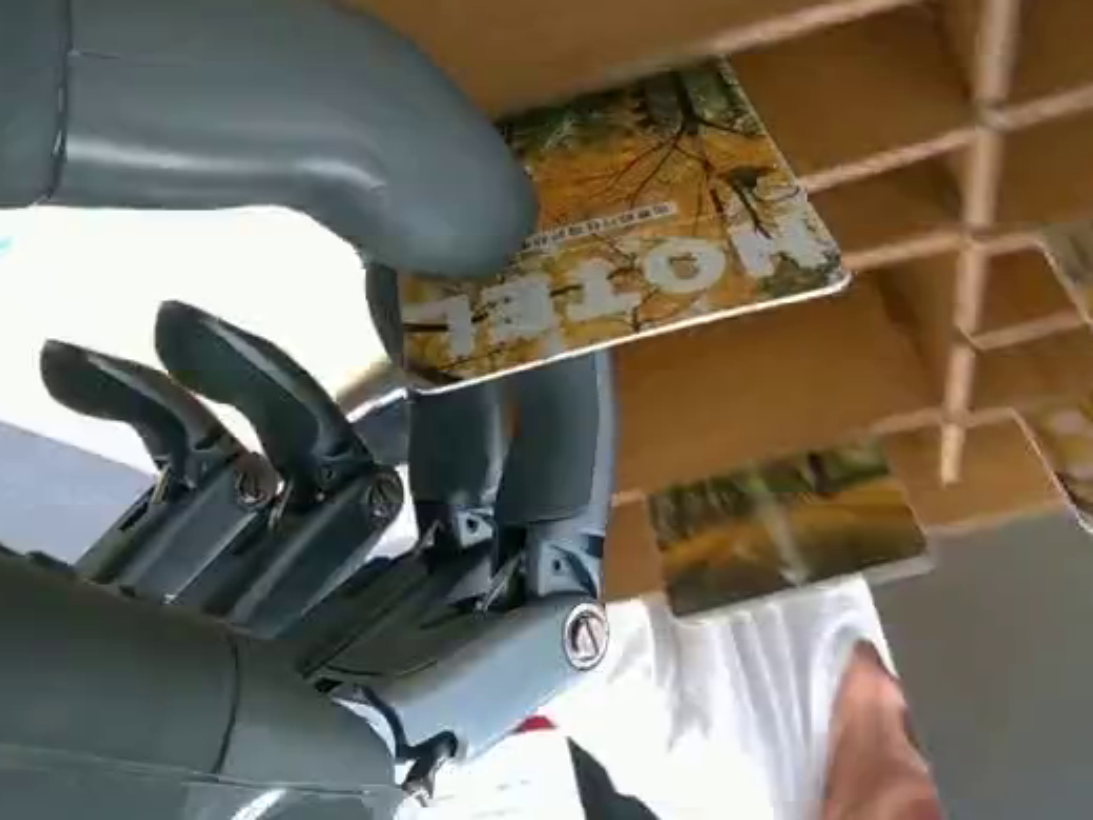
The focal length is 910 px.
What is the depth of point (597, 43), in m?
0.146
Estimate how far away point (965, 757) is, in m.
0.348
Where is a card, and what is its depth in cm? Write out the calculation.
Position in the image: (797, 522)
Edges: (660, 553), (909, 503)
Span in pixels = sqrt((909 - 660)^2 + (553 - 503)^2) = 254 px
Physical span ≈ 5.6 cm
Depth = focal length * physical span / span in pixels = 910 * 5.6 / 254 = 20.1 cm
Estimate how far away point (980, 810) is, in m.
0.339
